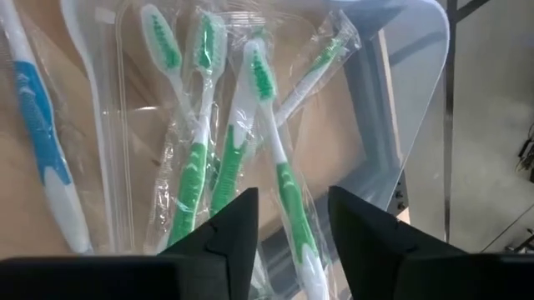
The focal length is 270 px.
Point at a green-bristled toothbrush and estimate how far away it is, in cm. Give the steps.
Location: (160, 41)
Opposite edges: (159, 70), (182, 61)
Apparent span = sqrt((182 - 159)^2 + (70 - 61)^2) = 25 px
Real span ≈ 1.2 cm
Depth = focal length * real span / apparent span = 270 * 1.2 / 25 = 13.0 cm
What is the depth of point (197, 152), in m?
0.129
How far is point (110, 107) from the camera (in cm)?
13.5
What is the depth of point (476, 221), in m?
3.297
